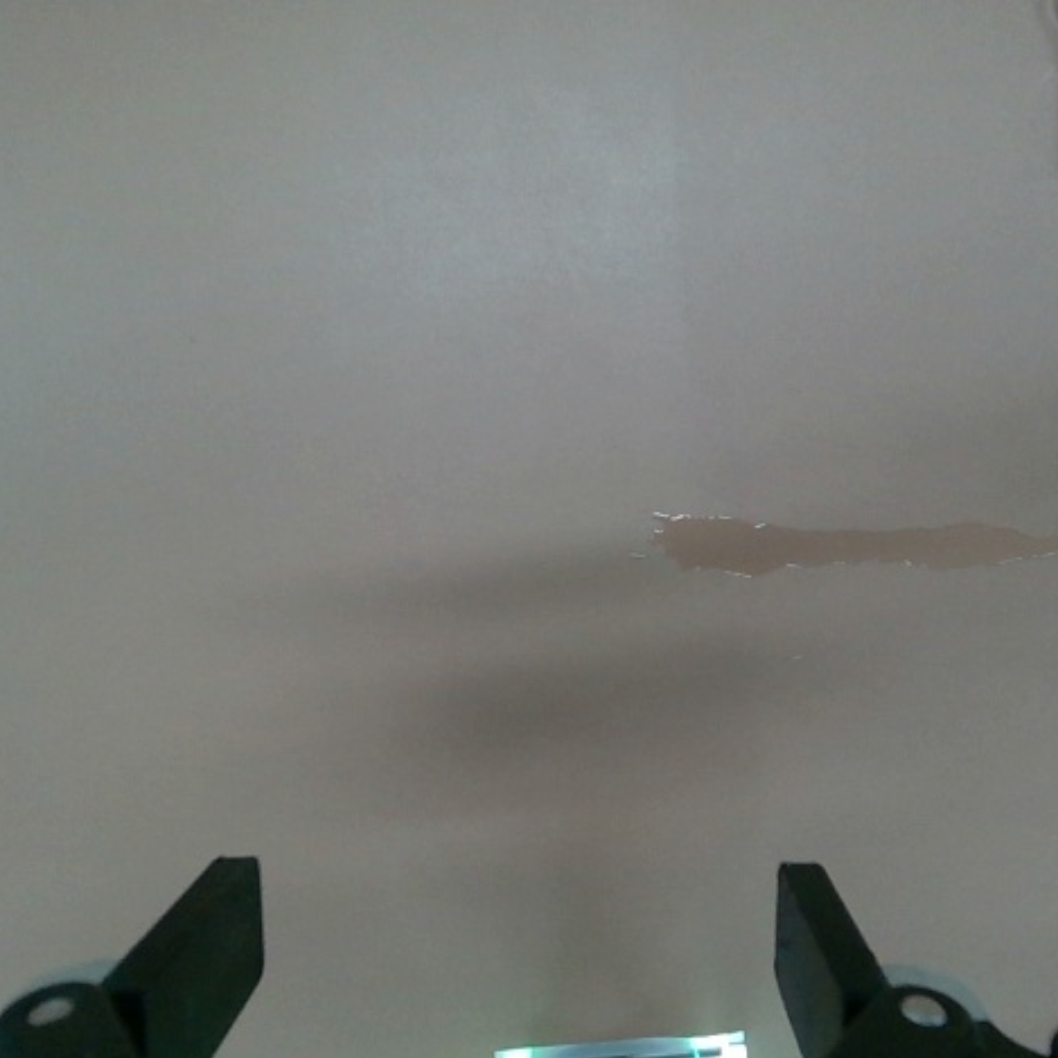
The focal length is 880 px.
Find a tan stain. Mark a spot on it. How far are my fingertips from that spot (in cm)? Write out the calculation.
Where the fingertips would meet: pixel (522, 881), depth: about 16.4 cm
Tan stain: pixel (713, 542), depth: about 58.6 cm
Ahead = object depth - fingertip depth = 58.6 - 16.4 = 42.2 cm
Right of the fingertips: about 10.1 cm
Down from the fingertips: about -6.8 cm
Distance = sqrt(ahead^2 + right^2 + down^2) = sqrt(42.2^2 + 10.1^2 + (-6.8)^2) = 43.9 cm
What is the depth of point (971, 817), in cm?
63.0
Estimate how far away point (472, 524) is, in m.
0.58
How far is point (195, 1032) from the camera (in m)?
0.12
